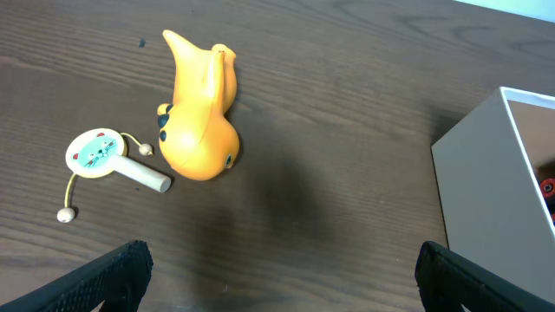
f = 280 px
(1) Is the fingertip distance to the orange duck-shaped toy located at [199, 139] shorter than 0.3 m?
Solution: Yes.
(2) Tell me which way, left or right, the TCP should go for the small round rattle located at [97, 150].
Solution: Left.
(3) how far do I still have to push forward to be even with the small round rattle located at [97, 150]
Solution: Approx. 0.165 m.
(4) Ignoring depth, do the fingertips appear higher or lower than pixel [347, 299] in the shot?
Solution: Higher.
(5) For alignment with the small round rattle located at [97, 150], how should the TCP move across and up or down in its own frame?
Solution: 0.169 m left, 0.037 m down.
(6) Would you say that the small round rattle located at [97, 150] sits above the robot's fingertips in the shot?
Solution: Yes.
